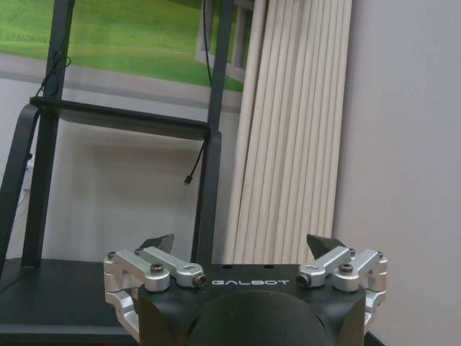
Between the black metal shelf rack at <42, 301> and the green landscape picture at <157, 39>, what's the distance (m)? 0.924 meters
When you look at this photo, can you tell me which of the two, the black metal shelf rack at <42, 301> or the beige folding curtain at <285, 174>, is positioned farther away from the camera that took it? the beige folding curtain
